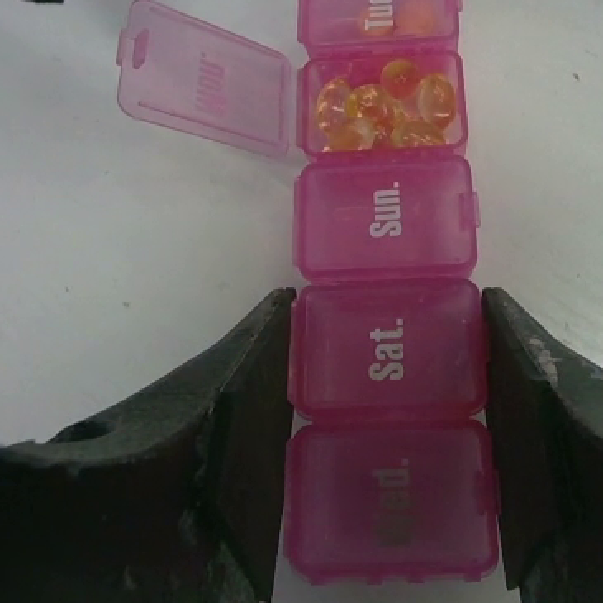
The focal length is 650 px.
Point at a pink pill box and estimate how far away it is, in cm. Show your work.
Pixel: (387, 503)
Endpoints: (387, 429), (392, 578)
Size in pixels = sqrt((392 - 387)^2 + (578 - 429)^2) = 149 px
True size ≈ 2.6 cm
Distance = focal length * true size / size in pixels = 650 * 2.6 / 149 = 11.3 cm
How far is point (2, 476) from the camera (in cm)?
4.1
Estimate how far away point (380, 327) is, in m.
0.131
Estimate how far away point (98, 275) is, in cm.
16.1
